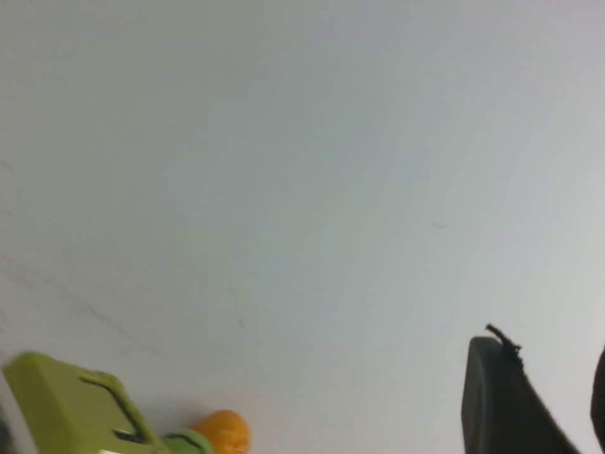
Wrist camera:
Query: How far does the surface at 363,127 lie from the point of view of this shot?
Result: Somewhere near 52.2 centimetres.
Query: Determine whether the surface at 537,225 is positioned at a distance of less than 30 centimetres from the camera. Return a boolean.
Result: False
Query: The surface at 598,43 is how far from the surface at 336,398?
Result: It's about 43.1 centimetres.
